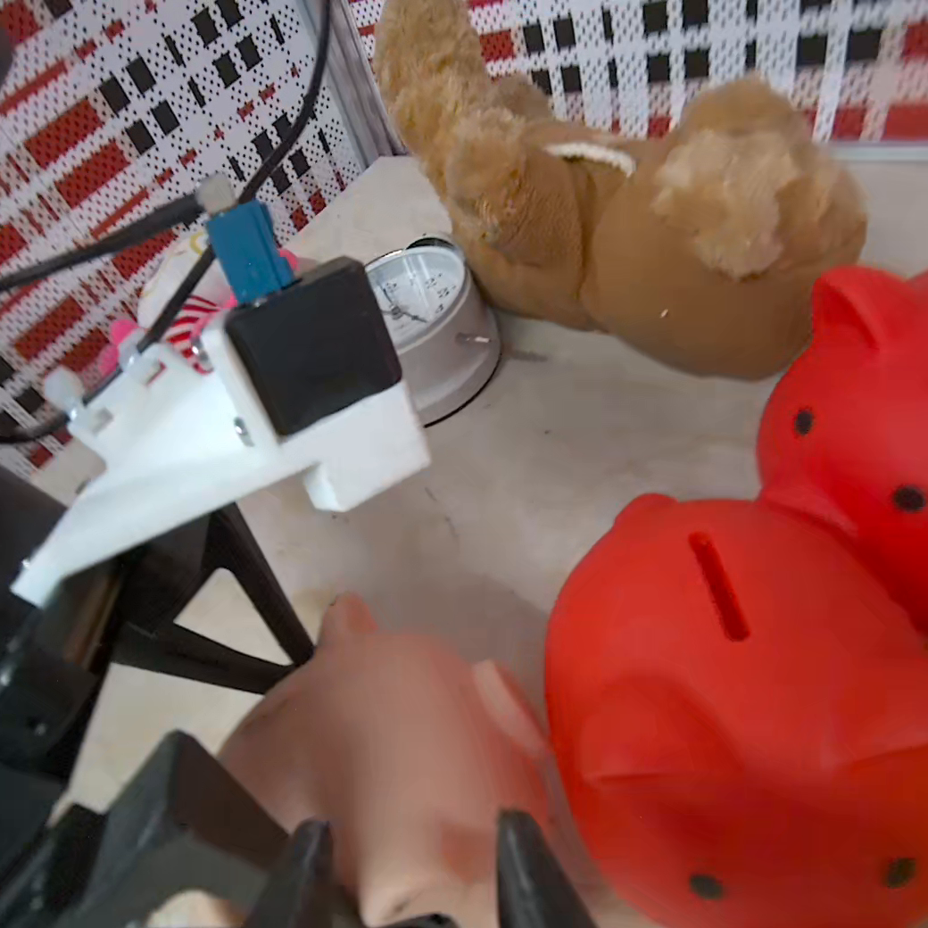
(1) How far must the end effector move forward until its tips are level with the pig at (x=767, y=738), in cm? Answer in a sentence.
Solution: The remaining forward travel before the fingers are even with the pig at (x=767, y=738) is 3.6 cm.
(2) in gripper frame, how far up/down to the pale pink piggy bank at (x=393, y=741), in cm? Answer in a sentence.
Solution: The TCP, moving up or down in the tool frame to center on the pale pink piggy bank at (x=393, y=741), needs to go 3.4 cm down.
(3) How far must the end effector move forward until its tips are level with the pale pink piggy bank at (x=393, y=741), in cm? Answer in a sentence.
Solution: The remaining forward travel before the fingers are even with the pale pink piggy bank at (x=393, y=741) is 5.9 cm.
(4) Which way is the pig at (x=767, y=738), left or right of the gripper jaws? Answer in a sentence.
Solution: To reach the pig at (x=767, y=738), the hand has to go right.
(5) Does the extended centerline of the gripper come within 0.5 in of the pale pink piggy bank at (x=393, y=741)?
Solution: No
